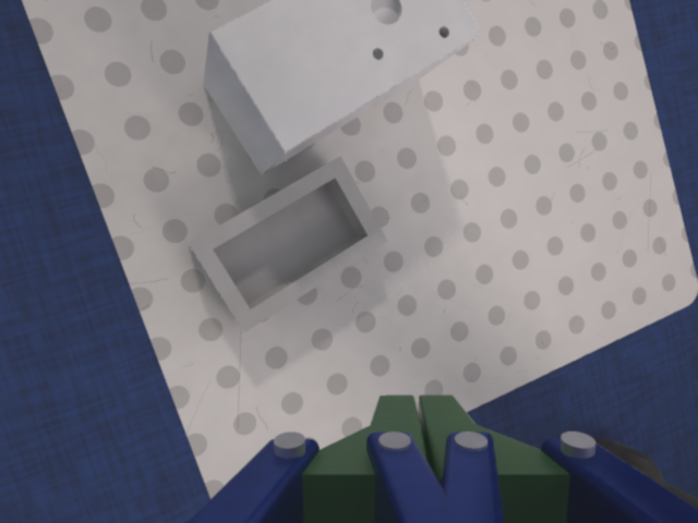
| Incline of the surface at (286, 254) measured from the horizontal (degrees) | 0 |
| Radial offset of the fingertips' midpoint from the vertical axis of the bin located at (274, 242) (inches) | 1.7 |
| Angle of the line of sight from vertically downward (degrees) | 17 |
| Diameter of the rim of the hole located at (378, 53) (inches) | 0.2 |
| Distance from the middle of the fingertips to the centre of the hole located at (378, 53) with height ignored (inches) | 5.1 |
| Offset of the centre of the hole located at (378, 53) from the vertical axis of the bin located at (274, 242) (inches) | 3.4 |
